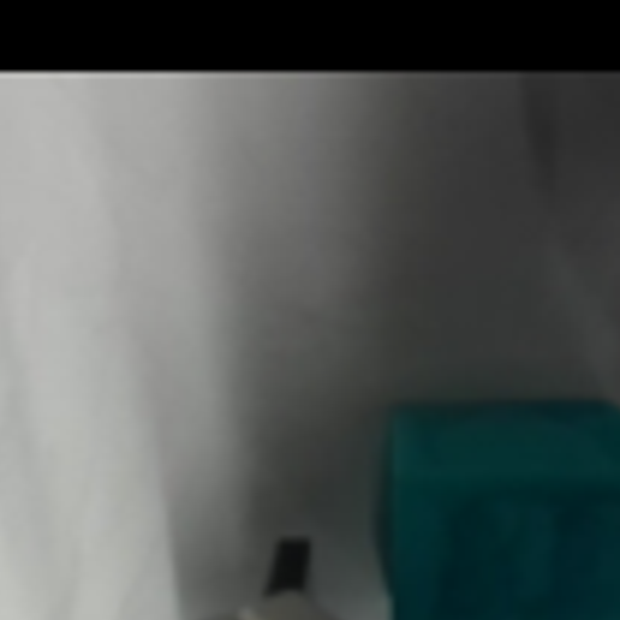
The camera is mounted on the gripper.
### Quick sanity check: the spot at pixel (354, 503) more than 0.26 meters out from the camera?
No

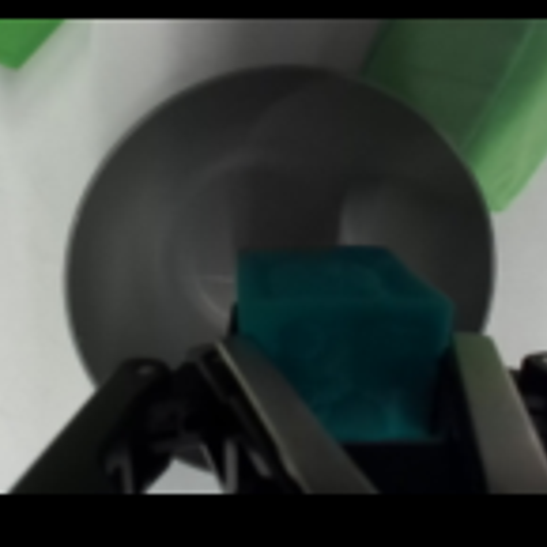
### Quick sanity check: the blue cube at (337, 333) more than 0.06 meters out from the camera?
Yes

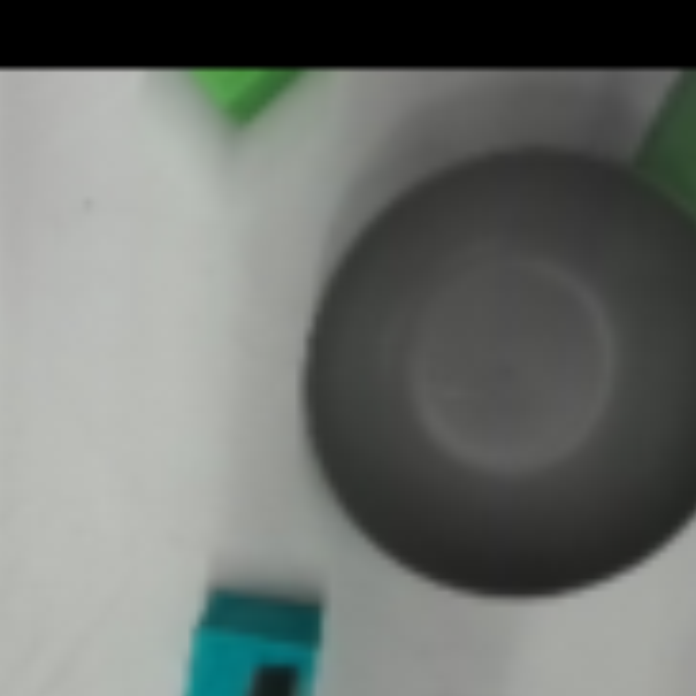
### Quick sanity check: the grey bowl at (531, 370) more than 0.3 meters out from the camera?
Yes

